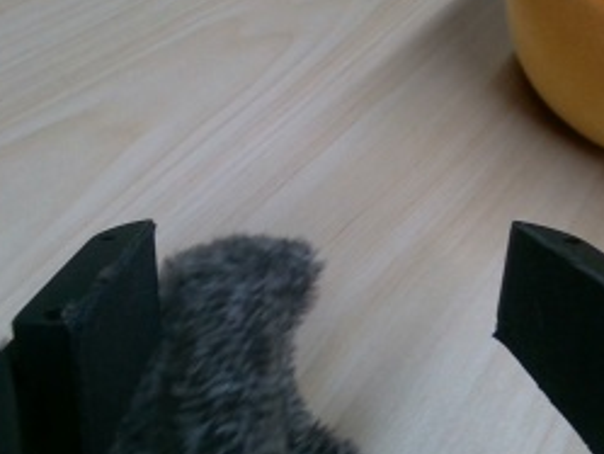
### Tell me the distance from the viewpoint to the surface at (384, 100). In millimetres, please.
I'd say 206mm.

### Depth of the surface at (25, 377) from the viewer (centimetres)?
6cm from the camera.

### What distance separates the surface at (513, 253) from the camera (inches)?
I'd say 4in.

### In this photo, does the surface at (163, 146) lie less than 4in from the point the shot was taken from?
no

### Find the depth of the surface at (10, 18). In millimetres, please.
The surface at (10, 18) sits about 198mm away.

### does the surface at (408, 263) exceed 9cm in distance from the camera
yes

